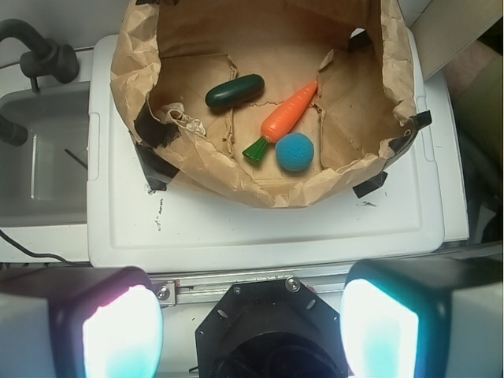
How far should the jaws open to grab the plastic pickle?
roughly 1.1 in
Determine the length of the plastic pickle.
roughly 2.8 in
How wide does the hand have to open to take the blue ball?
roughly 1.5 in
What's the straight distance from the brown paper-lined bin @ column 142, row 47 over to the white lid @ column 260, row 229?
roughly 8.2 in
